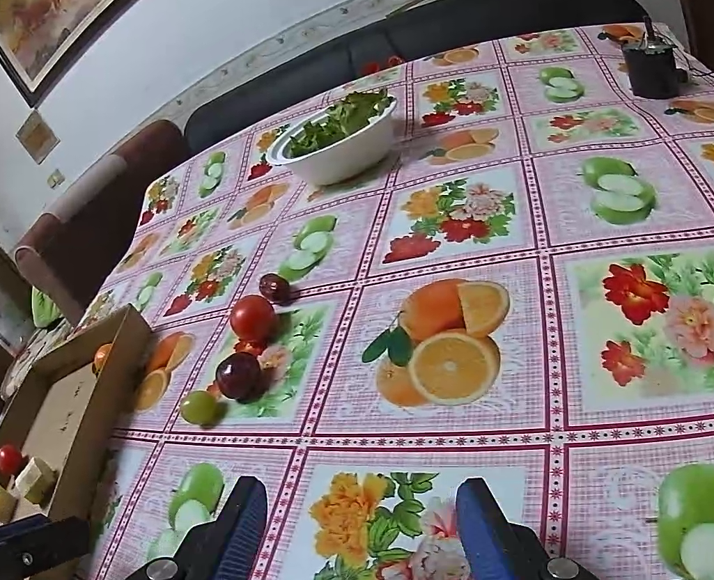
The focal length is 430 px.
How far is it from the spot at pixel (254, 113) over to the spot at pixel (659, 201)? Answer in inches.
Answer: 63.3 in
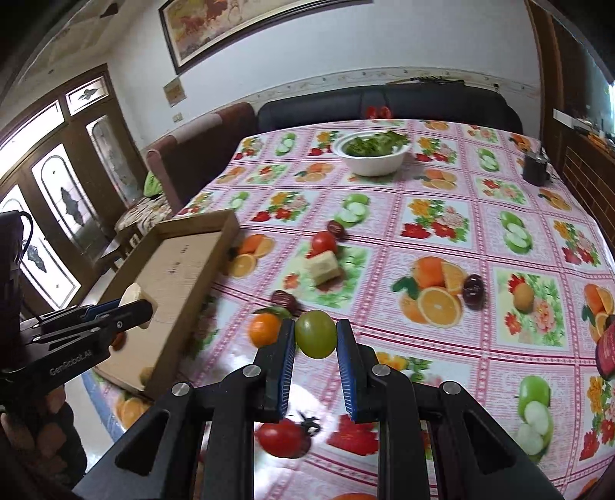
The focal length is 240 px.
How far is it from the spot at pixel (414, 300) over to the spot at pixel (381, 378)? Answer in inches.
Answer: 6.4 in
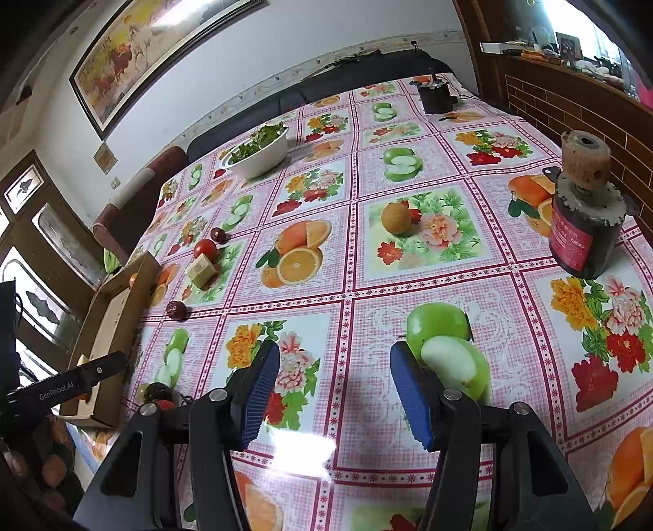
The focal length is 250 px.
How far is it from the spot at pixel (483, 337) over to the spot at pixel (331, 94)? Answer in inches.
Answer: 59.6 in
